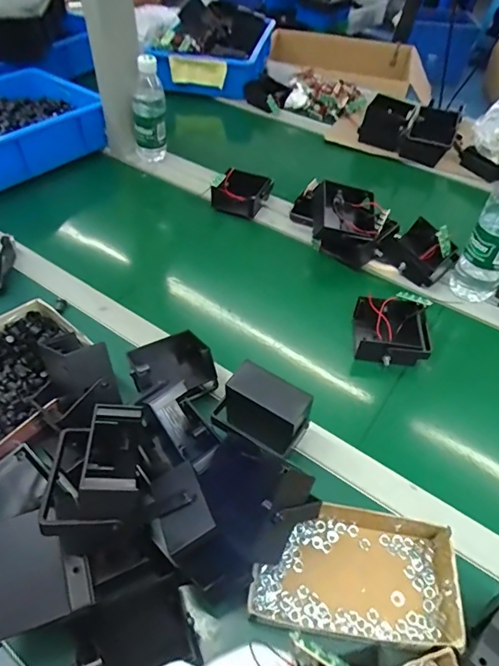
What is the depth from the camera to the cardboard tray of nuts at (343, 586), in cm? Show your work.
Edges: (253, 567), (462, 604)
Actual span across the line of sight: about 19.6 cm
Apparent span = sqrt((462 - 253)^2 + (604 - 567)^2) = 212 px
Focal length: about 450 px
Distance from the camera = focal length * actual span / apparent span = 450 * 19.6 / 212 = 41.6 cm
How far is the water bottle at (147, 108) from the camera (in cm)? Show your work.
Edges: (147, 54), (149, 162)
Actual span across the line of sight: about 21.4 cm
Apparent span = sqrt((149 - 147)^2 + (162 - 54)^2) = 108 px
Distance from the camera = focal length * actual span / apparent span = 450 * 21.4 / 108 = 89.2 cm
